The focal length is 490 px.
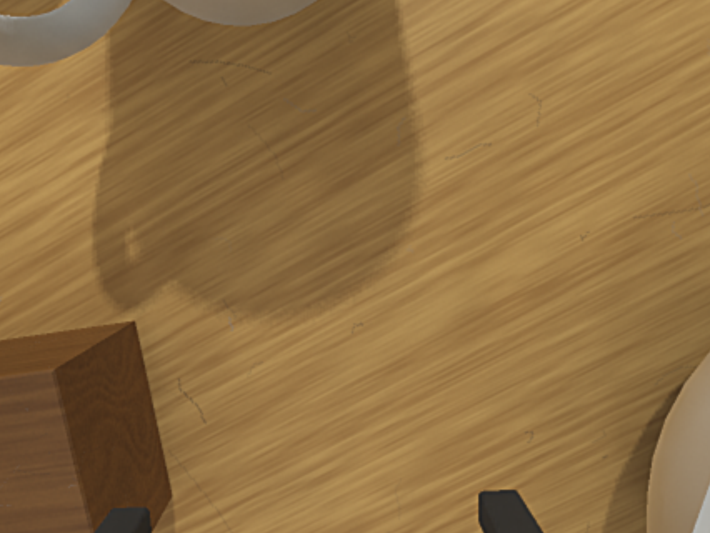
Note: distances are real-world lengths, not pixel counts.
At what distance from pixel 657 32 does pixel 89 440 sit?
0.193 m

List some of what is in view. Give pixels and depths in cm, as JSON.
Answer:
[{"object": "block", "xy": [25, 453], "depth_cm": 11.4}]

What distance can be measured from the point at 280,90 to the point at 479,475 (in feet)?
0.457

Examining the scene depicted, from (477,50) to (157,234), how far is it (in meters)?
0.112

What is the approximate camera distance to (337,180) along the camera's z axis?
15.1 cm

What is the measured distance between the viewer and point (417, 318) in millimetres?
158

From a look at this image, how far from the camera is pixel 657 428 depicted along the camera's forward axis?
16.5 centimetres

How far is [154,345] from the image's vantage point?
0.157 metres

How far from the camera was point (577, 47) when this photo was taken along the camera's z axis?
5.80 inches

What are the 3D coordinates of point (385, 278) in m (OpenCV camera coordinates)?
(0.009, 0.004, 0.156)

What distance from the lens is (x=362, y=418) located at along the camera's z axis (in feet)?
0.533

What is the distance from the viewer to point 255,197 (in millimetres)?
151

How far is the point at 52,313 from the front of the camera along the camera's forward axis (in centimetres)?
15.5

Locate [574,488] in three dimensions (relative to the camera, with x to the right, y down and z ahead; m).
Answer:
(0.073, 0.074, 0.168)
